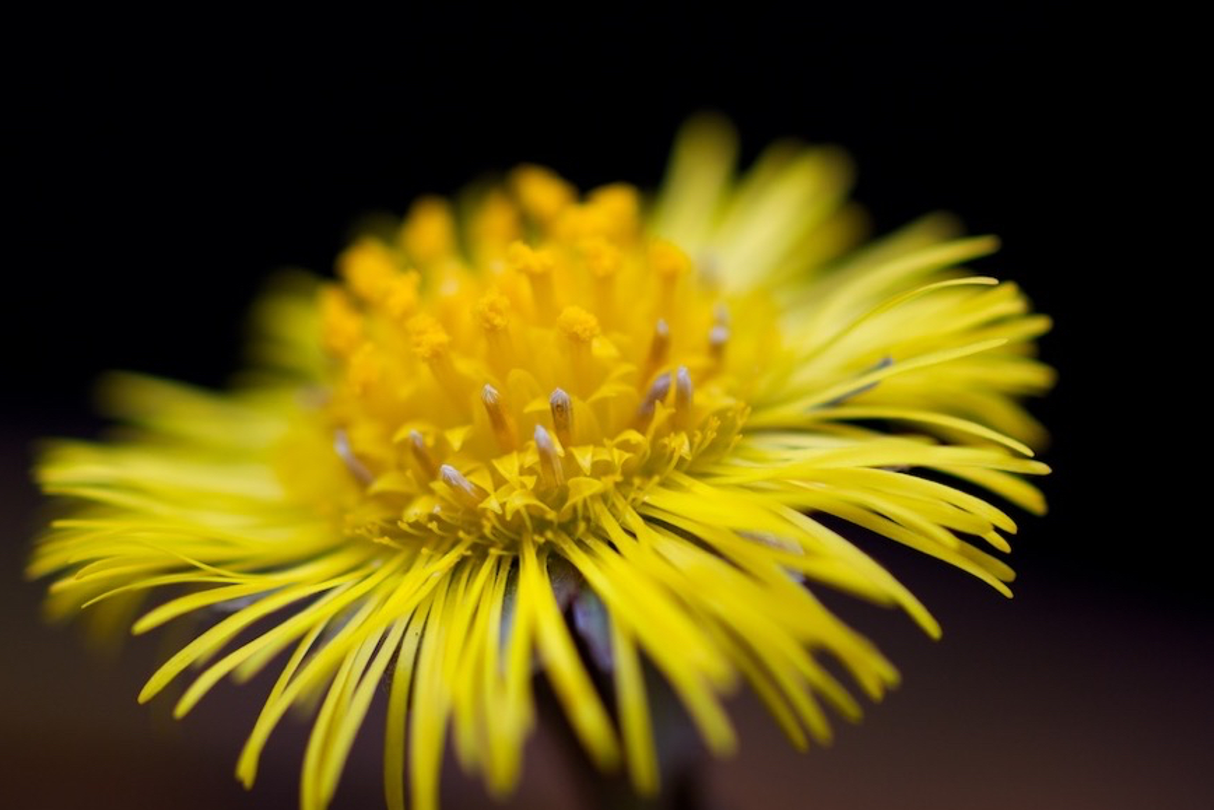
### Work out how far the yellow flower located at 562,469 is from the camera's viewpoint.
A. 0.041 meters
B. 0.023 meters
A.

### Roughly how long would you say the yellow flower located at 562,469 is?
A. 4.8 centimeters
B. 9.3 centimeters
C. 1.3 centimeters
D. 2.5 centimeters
D.

